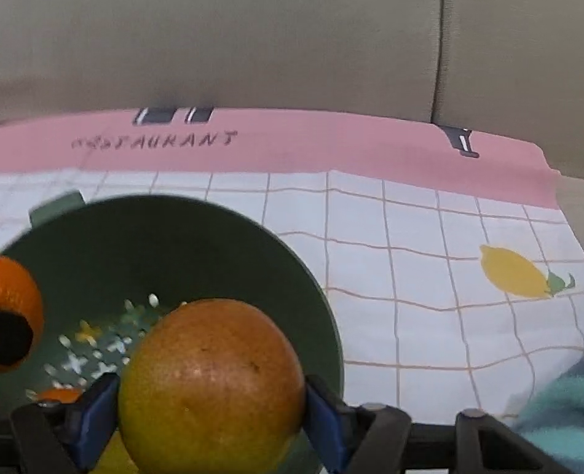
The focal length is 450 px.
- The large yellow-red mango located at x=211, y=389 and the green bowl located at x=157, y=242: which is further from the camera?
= green bowl
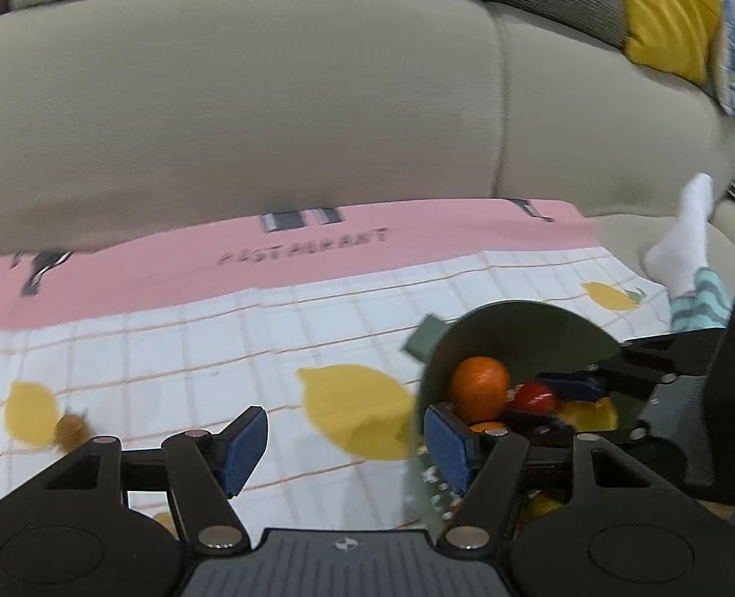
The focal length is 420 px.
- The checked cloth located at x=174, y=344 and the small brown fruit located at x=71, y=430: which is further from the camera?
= checked cloth
